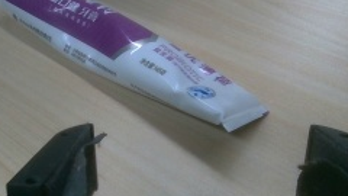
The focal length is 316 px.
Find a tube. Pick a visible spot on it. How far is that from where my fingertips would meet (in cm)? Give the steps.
Where the fingertips would meet: at (195, 140), depth ≈ 11.2 cm
Tube: at (125, 49), depth ≈ 15.9 cm
Forward = object depth - fingertip depth = 15.9 - 11.2 = 4.7 cm
Right of the fingertips ≈ -3.2 cm
Down from the fingertips ≈ -4.3 cm
Total distance = sqrt(forward^2 + right^2 + down^2) = sqrt(4.7^2 + (-3.2)^2 + (-4.3)^2) = 7.1 cm
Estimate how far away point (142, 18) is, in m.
0.215
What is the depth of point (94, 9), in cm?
17.8
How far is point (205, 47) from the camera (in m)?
0.194
